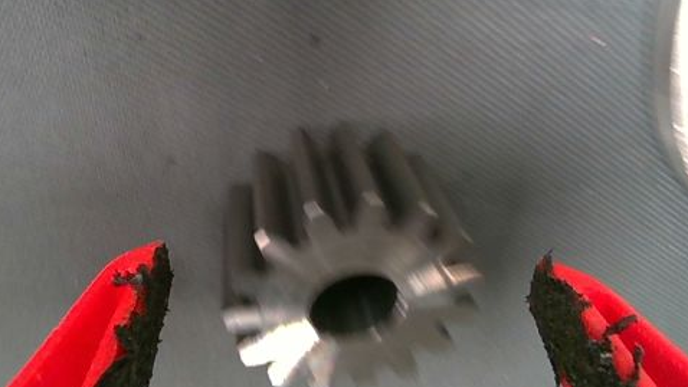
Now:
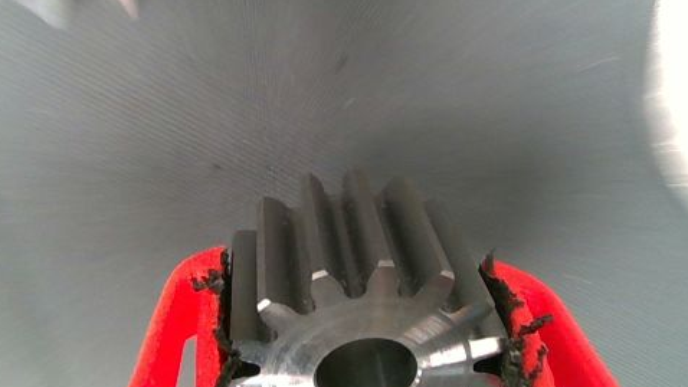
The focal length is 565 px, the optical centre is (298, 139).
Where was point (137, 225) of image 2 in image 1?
[77, 230]
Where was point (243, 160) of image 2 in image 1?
[201, 155]
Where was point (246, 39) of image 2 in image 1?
[204, 12]
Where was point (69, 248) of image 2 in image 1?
out of view
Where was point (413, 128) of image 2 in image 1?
[395, 120]
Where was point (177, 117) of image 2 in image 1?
[123, 103]
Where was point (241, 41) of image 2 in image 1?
[198, 13]
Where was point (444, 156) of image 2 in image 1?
[428, 151]
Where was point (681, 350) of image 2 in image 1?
hidden
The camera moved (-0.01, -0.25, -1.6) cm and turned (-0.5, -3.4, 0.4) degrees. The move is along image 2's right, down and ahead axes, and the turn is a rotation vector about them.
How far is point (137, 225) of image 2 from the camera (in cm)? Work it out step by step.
Match in image 1: (77, 230)
Lens distortion: small
Corrected for the turn = (77, 230) rotated by (0.5, 3.4, -0.4) degrees = (116, 224)
Shift in x = 116 - 137 = -21 px
Pixels from centre = 116 - 298 = -182 px
Depth = (focal length × move right - pixels from centre × move ahead) / shift = (565 × (-0.01) - (-182) × (-1.6)) / (-21) = (-5.65 - 291.2) / (-21) = -296.85 / (-21) = 14.1 cm
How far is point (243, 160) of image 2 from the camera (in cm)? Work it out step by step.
Match in image 1: (201, 155)
Lens distortion: small
Corrected for the turn = (201, 155) rotated by (0.5, 3.4, -0.4) degrees = (235, 151)
Shift in y = 151 - 160 = -9 px, too small to triangulate
Estimated depth ≈ 12.5 cm
